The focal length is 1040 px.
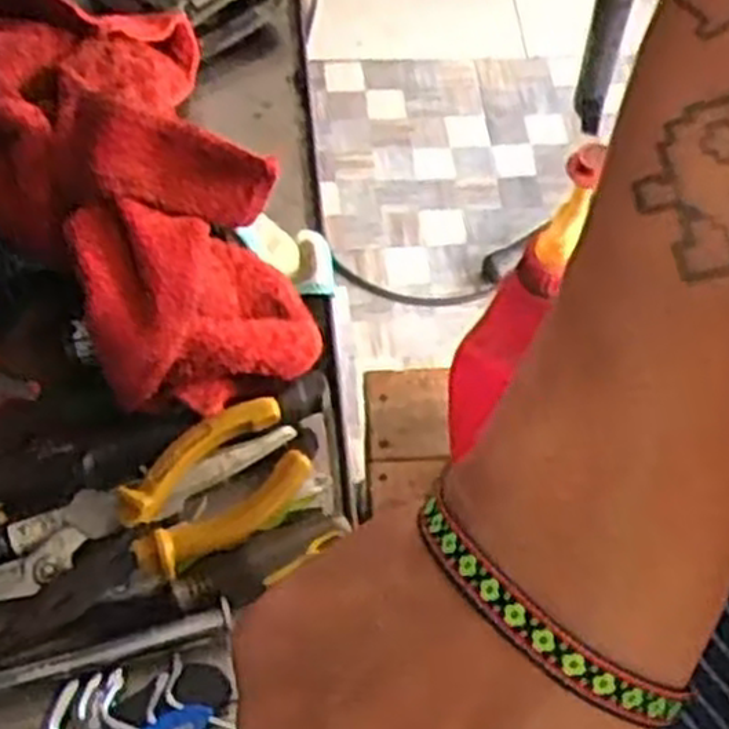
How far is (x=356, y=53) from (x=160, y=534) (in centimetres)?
148.2

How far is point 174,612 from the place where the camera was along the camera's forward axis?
438mm

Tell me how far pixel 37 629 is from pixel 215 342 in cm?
14.0

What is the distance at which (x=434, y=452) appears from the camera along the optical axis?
3.350ft

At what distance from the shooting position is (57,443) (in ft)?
1.606

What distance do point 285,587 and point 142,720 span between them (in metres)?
0.208

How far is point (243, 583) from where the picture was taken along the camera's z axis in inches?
17.45

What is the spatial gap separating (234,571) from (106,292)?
0.130 metres

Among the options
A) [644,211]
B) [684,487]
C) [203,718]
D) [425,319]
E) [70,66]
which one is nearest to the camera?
[684,487]

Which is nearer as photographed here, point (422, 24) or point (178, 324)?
point (178, 324)

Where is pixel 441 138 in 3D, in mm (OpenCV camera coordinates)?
(131, -382, 1772)

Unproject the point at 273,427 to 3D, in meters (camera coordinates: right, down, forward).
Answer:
(-0.041, 0.028, 0.464)

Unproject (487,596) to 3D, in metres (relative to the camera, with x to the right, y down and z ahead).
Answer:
(0.024, 0.045, 0.200)

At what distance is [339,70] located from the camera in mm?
1781

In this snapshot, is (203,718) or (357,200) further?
(357,200)

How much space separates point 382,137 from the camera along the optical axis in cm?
174.4

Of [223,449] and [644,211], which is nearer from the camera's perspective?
[644,211]

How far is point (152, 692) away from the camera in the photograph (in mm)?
418

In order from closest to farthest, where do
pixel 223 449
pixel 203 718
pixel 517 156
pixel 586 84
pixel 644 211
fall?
pixel 644 211
pixel 203 718
pixel 223 449
pixel 586 84
pixel 517 156

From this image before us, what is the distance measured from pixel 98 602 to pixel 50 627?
0.022 metres

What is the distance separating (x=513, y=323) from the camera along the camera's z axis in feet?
2.559

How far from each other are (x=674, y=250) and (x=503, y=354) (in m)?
0.548

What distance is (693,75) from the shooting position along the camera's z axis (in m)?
0.248
